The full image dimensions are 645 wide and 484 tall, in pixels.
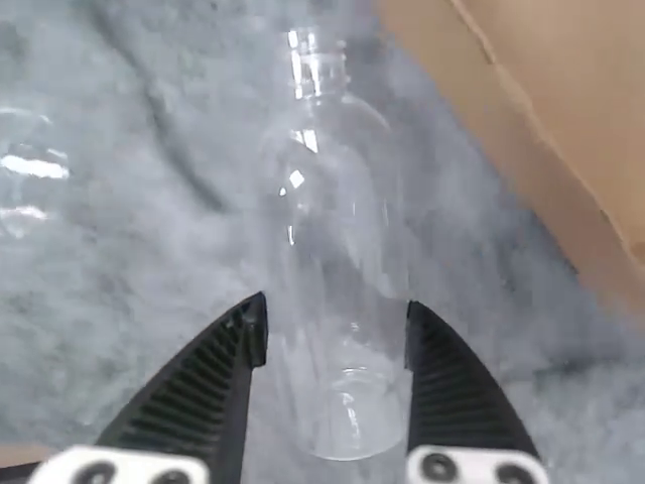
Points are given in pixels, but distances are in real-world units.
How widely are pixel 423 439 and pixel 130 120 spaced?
0.371 feet

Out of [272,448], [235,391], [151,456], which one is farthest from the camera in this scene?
[272,448]

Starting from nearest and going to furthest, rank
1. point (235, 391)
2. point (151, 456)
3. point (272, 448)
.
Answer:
point (151, 456), point (235, 391), point (272, 448)

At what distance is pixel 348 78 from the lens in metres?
0.130

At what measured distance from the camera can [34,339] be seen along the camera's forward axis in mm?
152

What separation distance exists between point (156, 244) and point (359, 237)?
0.064 m

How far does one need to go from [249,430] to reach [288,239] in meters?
0.076

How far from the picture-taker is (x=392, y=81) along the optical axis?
130mm

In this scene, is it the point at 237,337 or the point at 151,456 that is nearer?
the point at 151,456

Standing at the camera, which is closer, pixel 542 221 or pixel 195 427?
pixel 195 427

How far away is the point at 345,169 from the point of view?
13.8 cm

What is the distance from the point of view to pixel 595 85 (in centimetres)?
13.3

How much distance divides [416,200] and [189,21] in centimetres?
8.2

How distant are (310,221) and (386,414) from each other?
81mm

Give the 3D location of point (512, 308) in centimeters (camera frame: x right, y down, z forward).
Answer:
(6.1, 2.2, 15.5)

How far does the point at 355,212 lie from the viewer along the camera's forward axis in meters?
0.143

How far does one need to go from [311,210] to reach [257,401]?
74 millimetres

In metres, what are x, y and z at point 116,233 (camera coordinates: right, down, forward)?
(-0.067, -0.003, 0.142)

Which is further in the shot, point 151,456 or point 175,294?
point 175,294

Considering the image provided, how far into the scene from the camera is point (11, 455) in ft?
0.546

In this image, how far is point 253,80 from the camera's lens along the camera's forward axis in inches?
5.06

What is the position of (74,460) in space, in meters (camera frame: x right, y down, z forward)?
(-0.041, 0.035, 0.072)

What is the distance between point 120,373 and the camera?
15.8 cm
